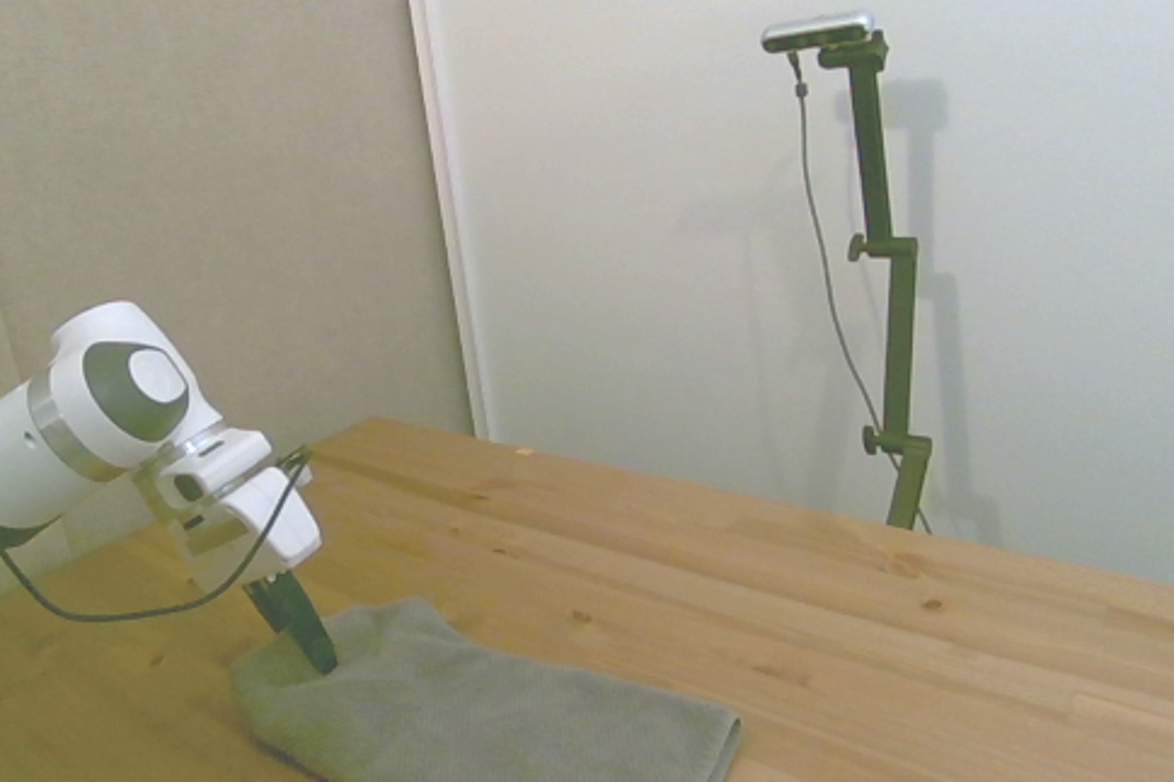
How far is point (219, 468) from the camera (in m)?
0.721
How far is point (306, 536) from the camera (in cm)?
72.7
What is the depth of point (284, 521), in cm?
72.2
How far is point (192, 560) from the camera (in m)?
0.844
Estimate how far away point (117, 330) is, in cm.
74.3
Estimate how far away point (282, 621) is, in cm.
80.1
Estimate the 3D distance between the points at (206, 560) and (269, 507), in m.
0.143
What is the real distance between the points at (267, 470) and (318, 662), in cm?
17.5
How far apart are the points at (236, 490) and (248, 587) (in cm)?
13.0
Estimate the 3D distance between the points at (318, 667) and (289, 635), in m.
0.037
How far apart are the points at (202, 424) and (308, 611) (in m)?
0.178
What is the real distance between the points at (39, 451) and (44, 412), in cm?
2.7
